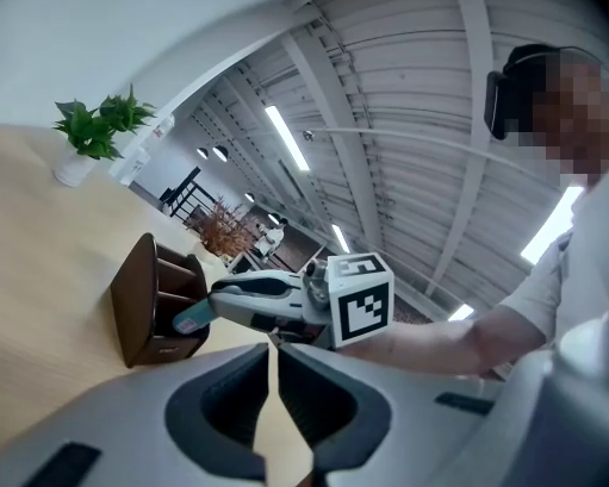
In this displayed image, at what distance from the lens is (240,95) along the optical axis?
2.344 metres

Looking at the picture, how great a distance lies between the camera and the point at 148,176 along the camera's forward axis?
302.9 centimetres

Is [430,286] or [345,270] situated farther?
[430,286]

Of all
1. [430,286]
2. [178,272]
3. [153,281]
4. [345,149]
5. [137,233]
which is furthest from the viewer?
[430,286]

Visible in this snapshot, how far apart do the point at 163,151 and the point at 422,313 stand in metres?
6.594

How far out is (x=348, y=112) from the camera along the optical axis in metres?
1.843

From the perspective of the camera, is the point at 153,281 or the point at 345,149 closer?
the point at 153,281

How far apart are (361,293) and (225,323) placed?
0.368 meters

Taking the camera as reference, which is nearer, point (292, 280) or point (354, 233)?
point (292, 280)

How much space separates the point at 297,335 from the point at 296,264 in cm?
361.8

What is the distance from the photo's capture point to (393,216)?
113.63 inches

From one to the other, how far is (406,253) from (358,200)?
1.538 m

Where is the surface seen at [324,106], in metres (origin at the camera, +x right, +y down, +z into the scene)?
(0.258, -1.491, 1.727)

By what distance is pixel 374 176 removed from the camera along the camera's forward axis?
2.530m

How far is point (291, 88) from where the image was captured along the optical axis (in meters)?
2.031

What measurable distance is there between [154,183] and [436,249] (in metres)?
5.743

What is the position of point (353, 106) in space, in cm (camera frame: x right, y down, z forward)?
(59.1, -155.3, 178.8)

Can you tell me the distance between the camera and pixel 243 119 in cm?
318.2

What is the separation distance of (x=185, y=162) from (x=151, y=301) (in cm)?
468.5

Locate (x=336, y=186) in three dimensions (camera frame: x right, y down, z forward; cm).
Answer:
(58.6, -102.6, 318.6)

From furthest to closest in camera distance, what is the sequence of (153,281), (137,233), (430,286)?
(430,286)
(137,233)
(153,281)

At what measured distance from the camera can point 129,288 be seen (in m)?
0.155

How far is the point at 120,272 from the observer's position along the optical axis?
6.78 inches
